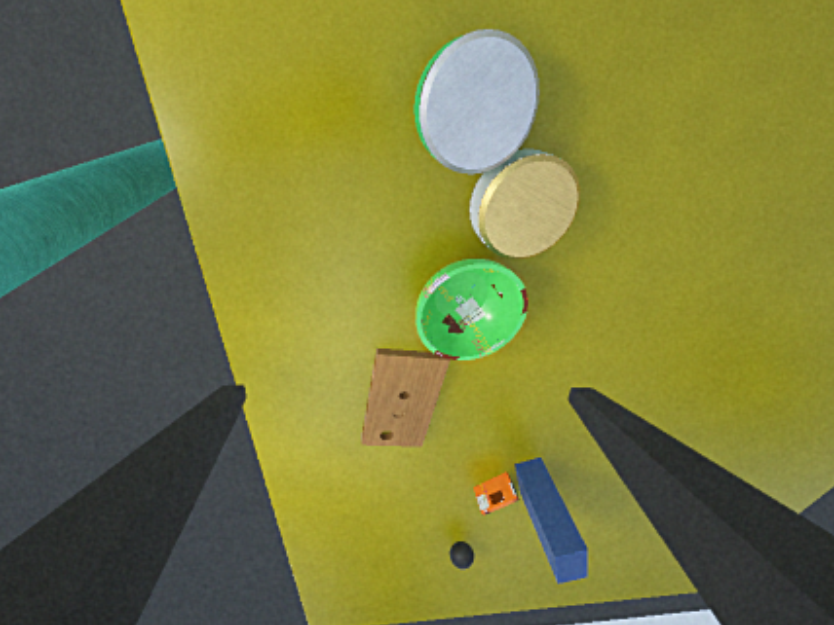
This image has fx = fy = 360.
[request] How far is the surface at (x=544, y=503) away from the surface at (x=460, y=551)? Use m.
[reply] around 0.24 m
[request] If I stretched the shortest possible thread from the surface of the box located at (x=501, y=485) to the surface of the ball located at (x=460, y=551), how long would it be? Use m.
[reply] around 0.16 m
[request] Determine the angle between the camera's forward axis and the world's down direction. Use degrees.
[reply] around 32 degrees
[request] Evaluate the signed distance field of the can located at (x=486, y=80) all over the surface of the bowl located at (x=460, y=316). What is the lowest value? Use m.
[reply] around 0.07 m
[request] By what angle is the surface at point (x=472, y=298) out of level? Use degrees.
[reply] around 1 degree
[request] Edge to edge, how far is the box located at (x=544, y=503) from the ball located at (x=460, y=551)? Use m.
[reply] around 0.16 m
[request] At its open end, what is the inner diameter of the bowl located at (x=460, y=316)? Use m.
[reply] around 0.10 m
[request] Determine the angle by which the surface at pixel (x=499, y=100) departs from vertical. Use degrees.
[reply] around 90 degrees
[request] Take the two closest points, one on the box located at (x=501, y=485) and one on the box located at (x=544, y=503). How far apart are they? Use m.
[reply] around 0.01 m
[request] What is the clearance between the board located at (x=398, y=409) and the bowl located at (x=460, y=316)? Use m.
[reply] around 0.03 m
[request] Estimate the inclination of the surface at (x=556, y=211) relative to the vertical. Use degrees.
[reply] around 90 degrees
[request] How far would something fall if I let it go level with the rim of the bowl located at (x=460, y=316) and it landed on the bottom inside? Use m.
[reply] around 0.04 m
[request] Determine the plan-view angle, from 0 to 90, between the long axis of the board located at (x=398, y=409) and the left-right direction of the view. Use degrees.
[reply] around 78 degrees
